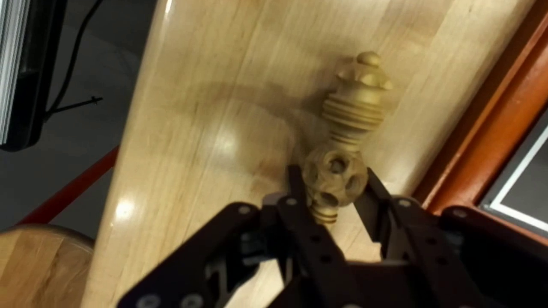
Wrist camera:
Q1. Which object has the greater depth, pixel <234, 183> or pixel <39, 266>?
A1. pixel <39, 266>

Q2. So how far away from us is pixel <248, 61> in this picture? Measure in millimeters. Digits only.
A2. 146

Q3. I'm trying to tell which is farther from the camera, pixel <425, 215> or pixel <521, 189>.
A3. pixel <521, 189>

Q4. Distance, pixel <425, 215> to pixel <248, 61>? Measure in millimeters. Digits only.
A4. 100

Q5. Any idea how far pixel <521, 189> is from pixel <283, 131>? Measure in millimeters. Digits only.
A5. 112

Q6. I want to know how far pixel <472, 146> is from pixel <234, 183>. Measure in millimeters. Digits only.
A6. 114

Q7. Could you estimate how far pixel <283, 131> is from the camera? Measure in millimeters. Digits only.
A7. 158

